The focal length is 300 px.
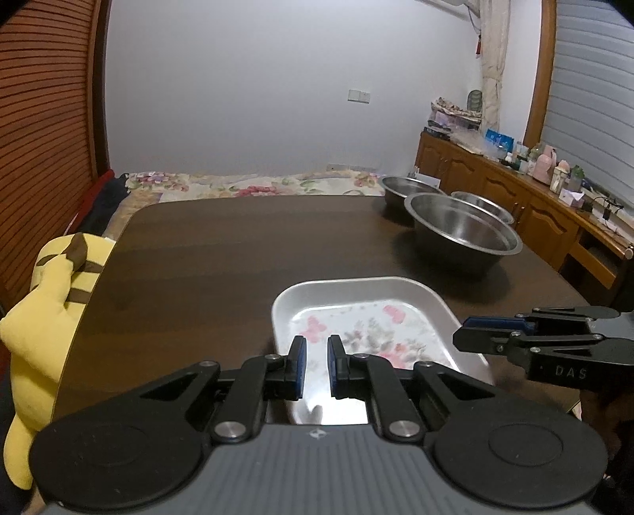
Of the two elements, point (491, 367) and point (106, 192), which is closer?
point (491, 367)

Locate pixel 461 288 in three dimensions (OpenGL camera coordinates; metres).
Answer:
(0.171, -0.015, -0.331)

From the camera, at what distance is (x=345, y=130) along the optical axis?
201.3 cm

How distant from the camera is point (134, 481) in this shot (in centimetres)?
3.8

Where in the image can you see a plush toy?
[51, 285]

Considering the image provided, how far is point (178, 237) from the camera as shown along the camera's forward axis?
0.35 m

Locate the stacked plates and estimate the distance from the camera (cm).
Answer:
(356, 293), 25.8 cm

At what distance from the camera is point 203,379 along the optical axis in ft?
0.27

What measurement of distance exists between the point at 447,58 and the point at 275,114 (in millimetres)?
1490

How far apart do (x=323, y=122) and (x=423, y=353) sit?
2.08 m

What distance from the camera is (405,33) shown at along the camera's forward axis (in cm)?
158.6

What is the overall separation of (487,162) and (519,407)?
1.88 m

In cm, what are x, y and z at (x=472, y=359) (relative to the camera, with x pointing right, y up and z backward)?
(11.8, -6.5, -20.2)

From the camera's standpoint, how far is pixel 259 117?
1.80 metres

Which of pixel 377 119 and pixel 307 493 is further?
pixel 377 119

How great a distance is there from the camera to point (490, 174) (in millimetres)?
1490

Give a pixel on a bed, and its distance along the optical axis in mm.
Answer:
(245, 184), 1262 mm

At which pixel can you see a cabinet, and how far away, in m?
[511, 194], 1.352 m

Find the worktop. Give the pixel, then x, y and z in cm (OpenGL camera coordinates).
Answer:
[222,253], at (-11.4, 2.7, -33.4)

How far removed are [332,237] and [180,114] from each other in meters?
1.89

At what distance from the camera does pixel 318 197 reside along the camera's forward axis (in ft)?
1.65

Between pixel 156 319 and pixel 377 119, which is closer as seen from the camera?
pixel 156 319

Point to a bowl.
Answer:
[461,234]
